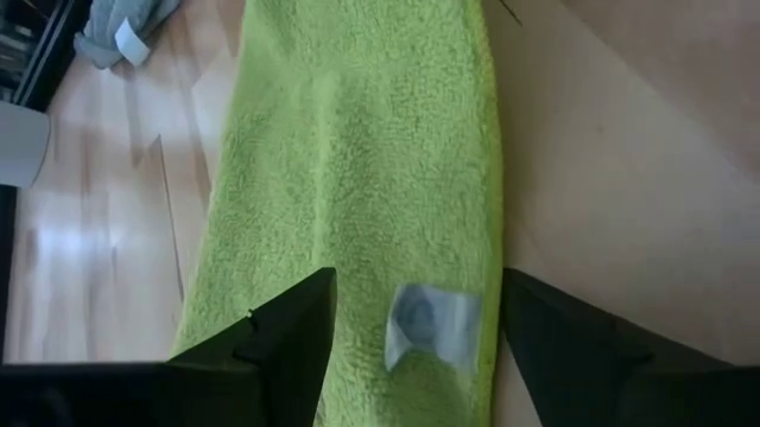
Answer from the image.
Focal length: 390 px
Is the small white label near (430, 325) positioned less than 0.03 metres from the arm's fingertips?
yes
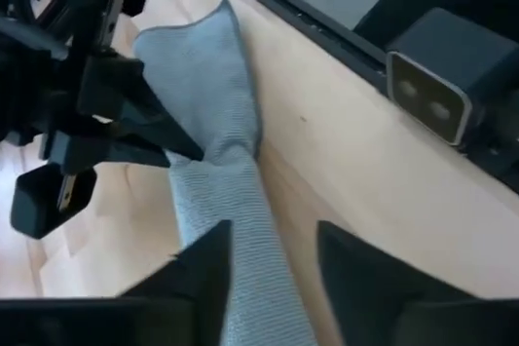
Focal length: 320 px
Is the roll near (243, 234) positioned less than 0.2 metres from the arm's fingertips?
yes
